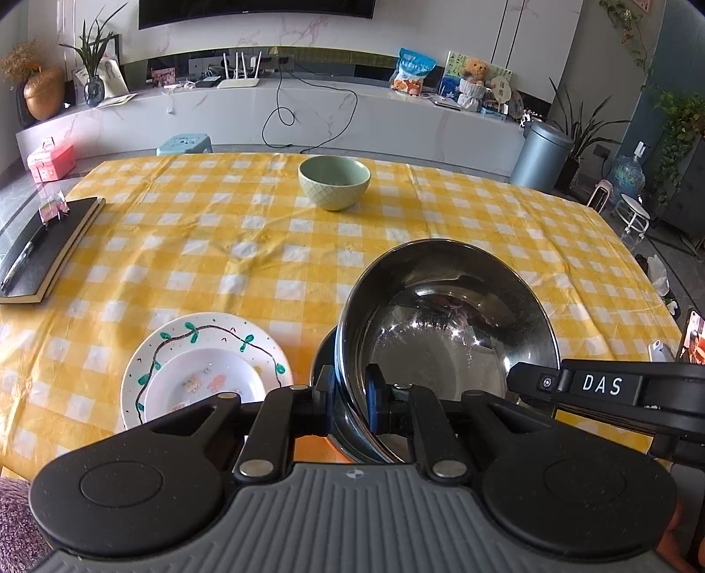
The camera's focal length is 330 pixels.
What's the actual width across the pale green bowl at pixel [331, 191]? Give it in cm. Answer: 8.4 cm.
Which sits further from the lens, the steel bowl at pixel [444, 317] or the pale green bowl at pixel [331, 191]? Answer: The pale green bowl.
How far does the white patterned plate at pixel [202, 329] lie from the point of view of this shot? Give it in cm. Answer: 25.4 cm.
